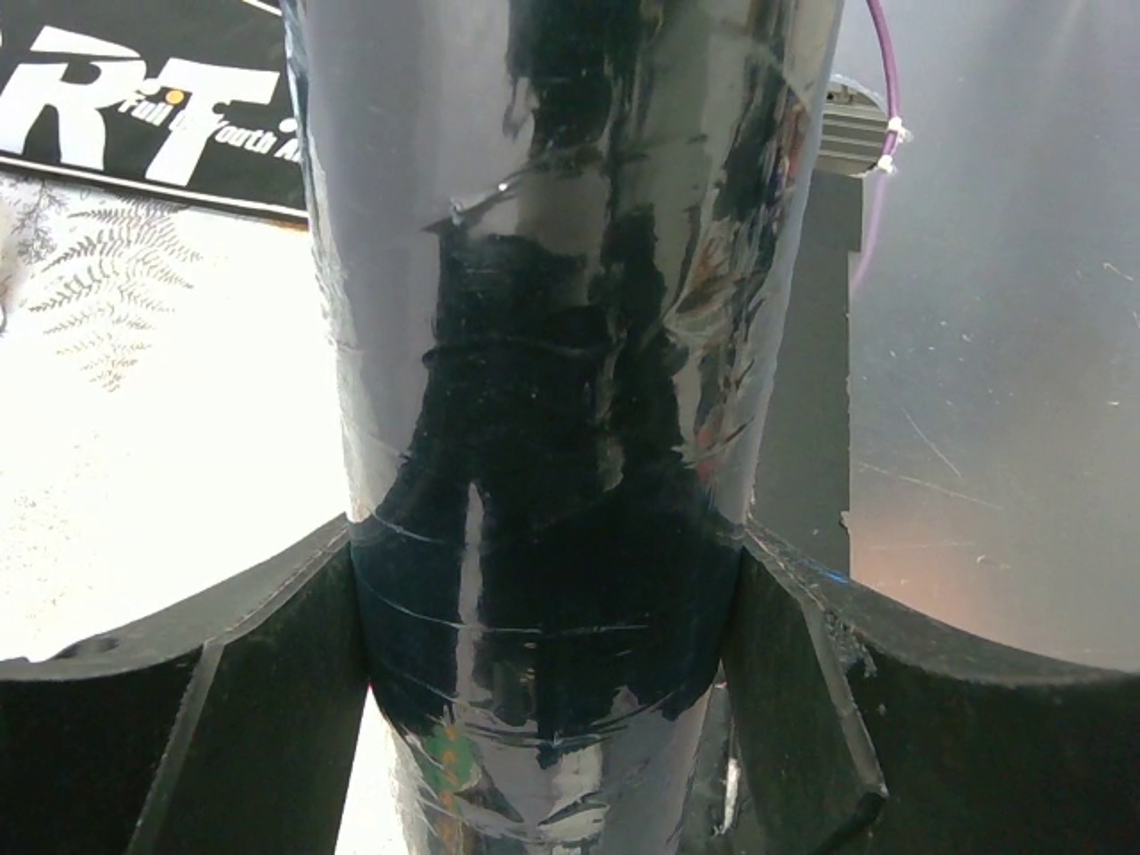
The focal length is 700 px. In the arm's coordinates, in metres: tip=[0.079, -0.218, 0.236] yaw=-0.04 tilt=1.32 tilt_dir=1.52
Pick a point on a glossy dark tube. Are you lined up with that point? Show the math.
Glossy dark tube: at (556, 186)
Going straight down, the gripper lands at: (549, 518)
Error right in the picture ≈ -0.001 m
Error up in the picture ≈ 0.004 m
Picture right, in the arm's axes = (cos(yaw), sin(yaw)) = (cos(-0.04), sin(-0.04)) = (0.999, -0.040)
Picture up, in the arm's axes = (-sin(yaw), cos(yaw)) = (0.040, 0.999)
Move = error right * picture right + error up * picture up = -0.001 * (0.999, -0.040) + 0.004 * (0.040, 0.999) = (-0.001, 0.004) m
Target = tip + move = (0.079, -0.218) + (-0.001, 0.004) = (0.078, -0.214) m
Distance to move = sqrt((-0.001)^2 + 0.004^2) = 0.004 m
Lined up (within 0.02 m)? 0.004 < 0.02, so yes
